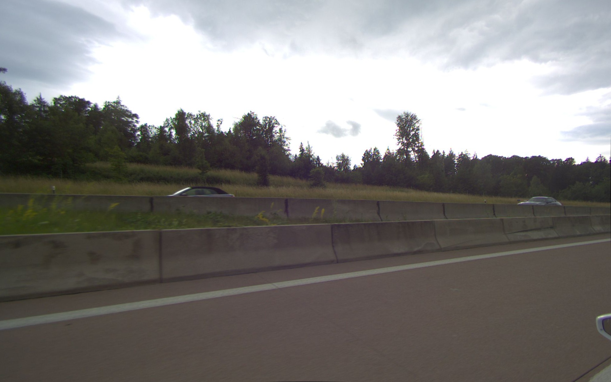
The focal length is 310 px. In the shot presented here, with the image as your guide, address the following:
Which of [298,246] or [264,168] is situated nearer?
[298,246]

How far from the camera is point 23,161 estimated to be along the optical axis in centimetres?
3215

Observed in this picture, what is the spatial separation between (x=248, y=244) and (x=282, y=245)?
2.35 ft

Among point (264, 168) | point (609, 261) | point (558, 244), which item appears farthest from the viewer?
point (264, 168)

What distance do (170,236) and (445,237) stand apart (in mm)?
7329

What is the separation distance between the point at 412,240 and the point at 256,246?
4.37 m

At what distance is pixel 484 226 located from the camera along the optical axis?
33.2 feet

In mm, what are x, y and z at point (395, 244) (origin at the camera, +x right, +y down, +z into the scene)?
(2193, 1252, 7886)

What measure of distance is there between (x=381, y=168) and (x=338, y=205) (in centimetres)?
6615

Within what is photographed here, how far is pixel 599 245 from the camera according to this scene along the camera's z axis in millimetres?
9792

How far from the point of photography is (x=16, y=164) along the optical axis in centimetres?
3236

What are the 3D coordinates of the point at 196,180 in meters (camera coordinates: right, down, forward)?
(-13.68, -1.53, 38.59)

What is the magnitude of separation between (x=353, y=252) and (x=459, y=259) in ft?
8.11

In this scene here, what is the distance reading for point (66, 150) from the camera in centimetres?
3452

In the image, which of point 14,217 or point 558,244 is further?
point 558,244

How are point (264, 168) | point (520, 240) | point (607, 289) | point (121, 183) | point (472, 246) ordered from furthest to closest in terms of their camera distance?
1. point (264, 168)
2. point (121, 183)
3. point (520, 240)
4. point (472, 246)
5. point (607, 289)

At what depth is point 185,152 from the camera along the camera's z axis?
2206 inches

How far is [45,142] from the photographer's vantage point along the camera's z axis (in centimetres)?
3536

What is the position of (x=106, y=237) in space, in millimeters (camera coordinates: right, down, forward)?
(-3131, 657, 4875)

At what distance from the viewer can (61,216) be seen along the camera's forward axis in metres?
5.68

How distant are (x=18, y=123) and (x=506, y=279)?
135 ft

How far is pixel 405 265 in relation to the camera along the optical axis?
257 inches

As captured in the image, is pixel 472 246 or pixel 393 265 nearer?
pixel 393 265
